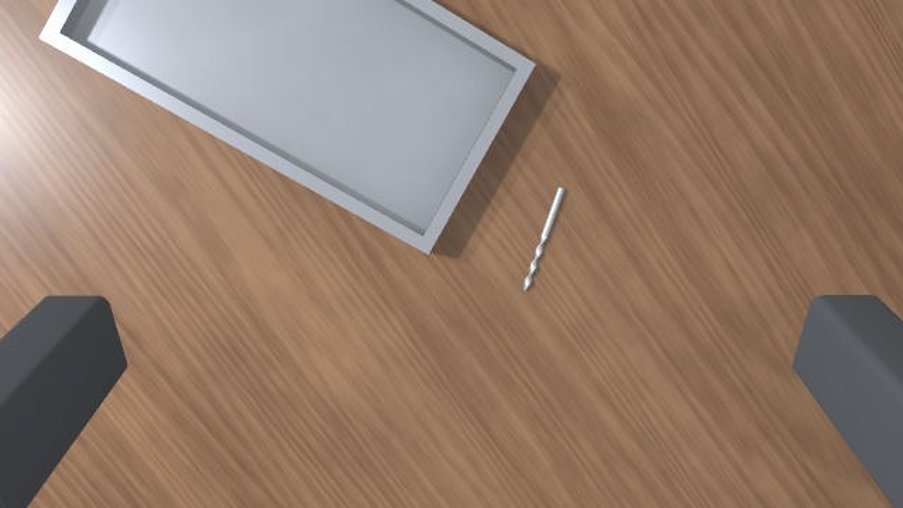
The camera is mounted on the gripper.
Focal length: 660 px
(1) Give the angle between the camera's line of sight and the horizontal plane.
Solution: ~83 degrees
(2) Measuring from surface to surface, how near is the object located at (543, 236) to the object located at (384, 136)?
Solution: ~4.5 cm
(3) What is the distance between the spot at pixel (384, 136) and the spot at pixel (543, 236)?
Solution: ~10.0 cm
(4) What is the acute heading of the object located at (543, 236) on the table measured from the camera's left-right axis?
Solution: ~71 degrees
